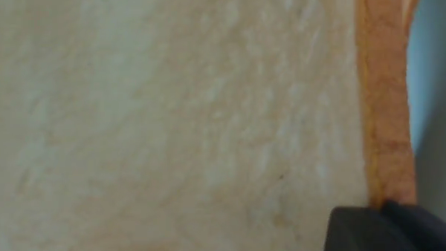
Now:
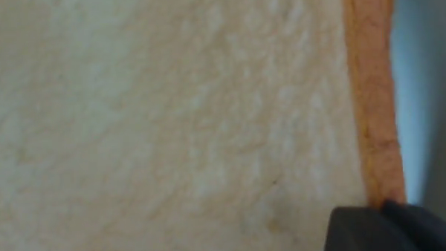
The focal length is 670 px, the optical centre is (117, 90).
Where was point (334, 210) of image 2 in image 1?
on the gripper
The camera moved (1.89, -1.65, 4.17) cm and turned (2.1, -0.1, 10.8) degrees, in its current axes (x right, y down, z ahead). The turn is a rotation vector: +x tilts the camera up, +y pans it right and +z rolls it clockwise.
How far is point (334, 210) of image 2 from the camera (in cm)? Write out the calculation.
In image 1: it moves with the camera, so can't triangulate
Estimated depth: about 11.3 cm
